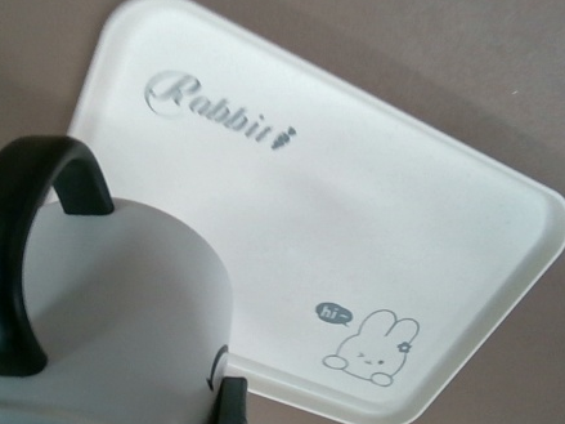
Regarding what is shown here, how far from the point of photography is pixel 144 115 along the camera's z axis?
0.917ft

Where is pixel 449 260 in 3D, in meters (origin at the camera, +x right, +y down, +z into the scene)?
(0.110, 0.033, 0.339)

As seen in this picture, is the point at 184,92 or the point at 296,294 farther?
the point at 296,294

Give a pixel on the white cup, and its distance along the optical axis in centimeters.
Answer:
(116, 308), 12.4 centimeters

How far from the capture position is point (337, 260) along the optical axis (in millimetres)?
331

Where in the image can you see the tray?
(367, 202)

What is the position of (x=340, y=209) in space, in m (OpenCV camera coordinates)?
(0.036, -0.001, 0.316)

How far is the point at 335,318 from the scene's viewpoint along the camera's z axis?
1.151 ft

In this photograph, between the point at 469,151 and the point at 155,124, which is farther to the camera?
the point at 469,151

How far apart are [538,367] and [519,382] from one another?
18mm

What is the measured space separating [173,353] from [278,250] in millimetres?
199

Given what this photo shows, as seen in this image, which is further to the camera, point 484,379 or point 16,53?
point 484,379

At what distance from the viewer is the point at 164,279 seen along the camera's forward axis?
0.141 m

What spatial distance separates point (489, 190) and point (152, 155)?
207 mm

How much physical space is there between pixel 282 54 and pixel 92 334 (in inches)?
7.92

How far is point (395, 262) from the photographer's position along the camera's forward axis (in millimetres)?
336

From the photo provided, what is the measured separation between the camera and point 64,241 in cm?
13.6

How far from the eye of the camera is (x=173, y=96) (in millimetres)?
277

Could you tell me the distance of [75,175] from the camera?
5.19 inches
